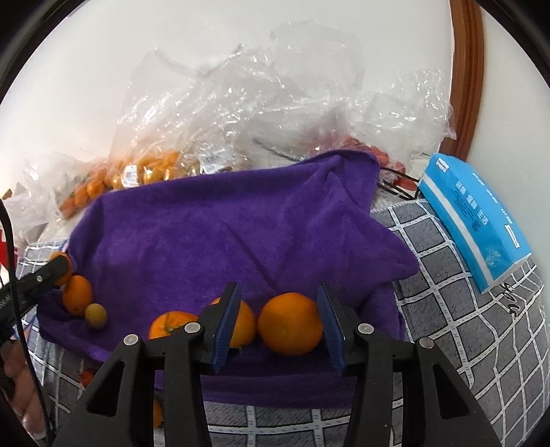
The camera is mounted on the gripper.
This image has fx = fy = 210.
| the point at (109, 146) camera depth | 30.6 cm. |
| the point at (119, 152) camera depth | 27.5 cm. |
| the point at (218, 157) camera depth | 25.1 cm. |
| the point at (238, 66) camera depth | 20.9 cm. |
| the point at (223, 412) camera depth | 9.8 cm. |
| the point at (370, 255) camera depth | 13.6 cm. |
